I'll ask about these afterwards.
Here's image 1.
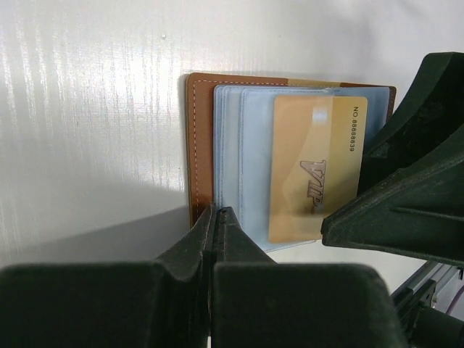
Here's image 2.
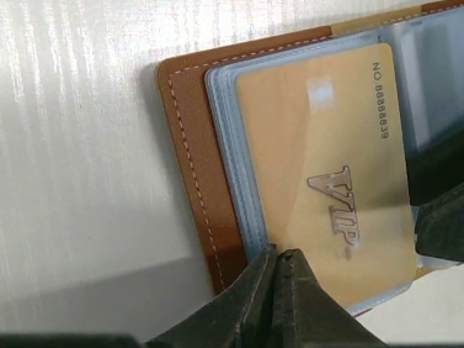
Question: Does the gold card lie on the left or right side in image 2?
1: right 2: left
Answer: 1

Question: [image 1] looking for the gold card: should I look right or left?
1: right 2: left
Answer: 1

